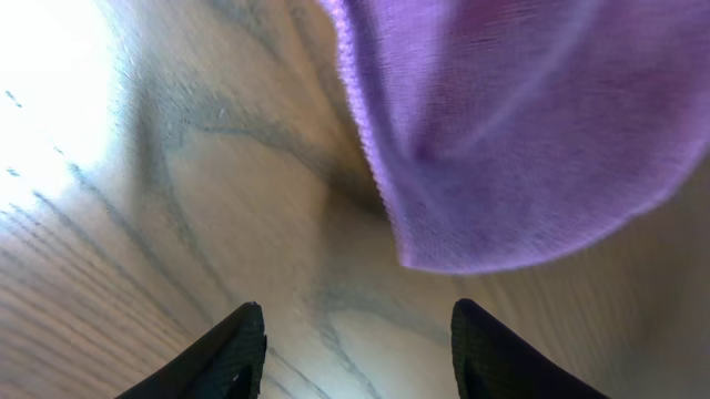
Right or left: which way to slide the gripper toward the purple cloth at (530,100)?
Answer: Right, I think.
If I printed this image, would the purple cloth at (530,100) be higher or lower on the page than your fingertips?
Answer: The purple cloth at (530,100) is higher in the image.
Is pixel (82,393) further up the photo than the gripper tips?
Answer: No.
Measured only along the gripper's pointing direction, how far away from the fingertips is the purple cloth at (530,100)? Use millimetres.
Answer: About 70 millimetres along the axis.
